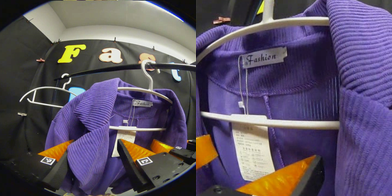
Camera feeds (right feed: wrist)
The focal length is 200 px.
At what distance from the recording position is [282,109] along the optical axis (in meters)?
0.180

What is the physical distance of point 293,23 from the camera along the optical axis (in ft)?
0.480

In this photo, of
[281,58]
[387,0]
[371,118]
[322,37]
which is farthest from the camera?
[387,0]

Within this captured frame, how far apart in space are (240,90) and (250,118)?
34 millimetres

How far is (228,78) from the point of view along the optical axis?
0.205 meters

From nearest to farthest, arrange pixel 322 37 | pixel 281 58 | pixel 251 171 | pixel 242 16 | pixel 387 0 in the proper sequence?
pixel 322 37 < pixel 281 58 < pixel 251 171 < pixel 387 0 < pixel 242 16

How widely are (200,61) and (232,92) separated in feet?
0.226

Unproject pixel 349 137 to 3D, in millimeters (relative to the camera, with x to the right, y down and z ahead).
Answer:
(28, 24, 97)

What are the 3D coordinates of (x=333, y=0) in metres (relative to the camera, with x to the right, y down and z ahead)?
(0.023, -0.075, 0.113)

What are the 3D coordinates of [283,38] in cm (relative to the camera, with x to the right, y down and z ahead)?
(-1.1, -5.9, 16.6)

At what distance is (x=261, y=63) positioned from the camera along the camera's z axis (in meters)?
0.179

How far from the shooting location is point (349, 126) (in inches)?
3.81

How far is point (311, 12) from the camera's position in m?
0.148

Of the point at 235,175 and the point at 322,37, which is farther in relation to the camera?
the point at 235,175

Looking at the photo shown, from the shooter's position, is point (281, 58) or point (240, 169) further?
point (240, 169)

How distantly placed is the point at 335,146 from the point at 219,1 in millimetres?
1234

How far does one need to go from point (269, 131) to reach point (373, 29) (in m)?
0.142

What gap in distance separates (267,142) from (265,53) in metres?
0.095

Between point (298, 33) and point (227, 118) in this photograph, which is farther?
point (227, 118)

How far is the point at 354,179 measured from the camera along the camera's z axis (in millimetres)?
89

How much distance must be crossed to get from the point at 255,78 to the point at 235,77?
0.093 ft

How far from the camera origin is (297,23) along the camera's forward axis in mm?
145

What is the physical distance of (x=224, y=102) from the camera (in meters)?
0.212
